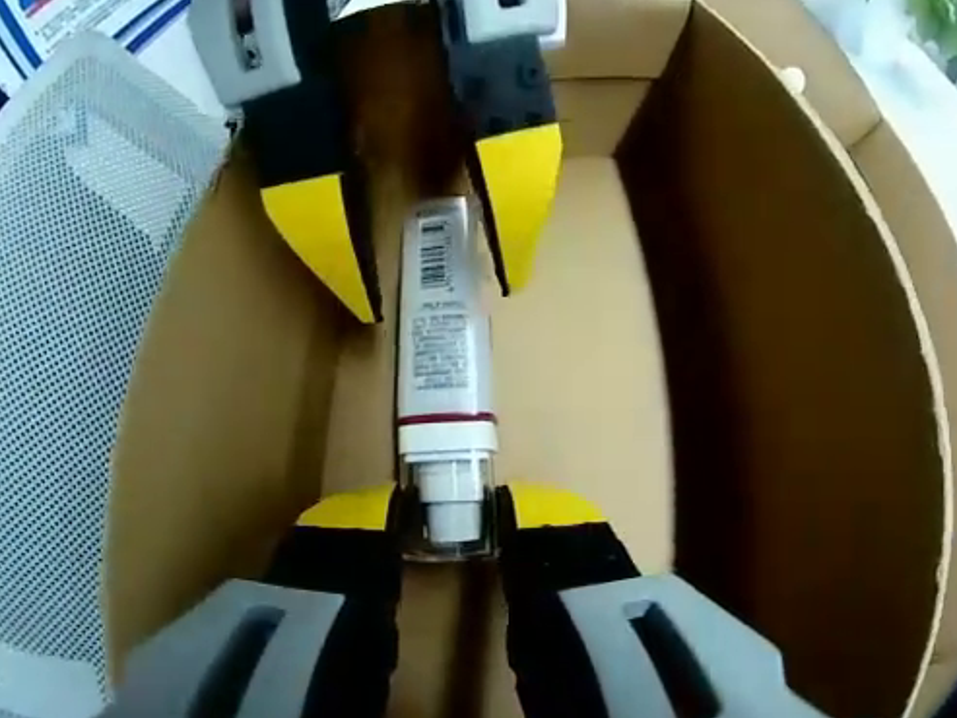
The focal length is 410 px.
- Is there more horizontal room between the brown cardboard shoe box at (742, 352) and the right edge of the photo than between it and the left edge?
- no
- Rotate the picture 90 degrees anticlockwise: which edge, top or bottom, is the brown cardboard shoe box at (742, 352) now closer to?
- top
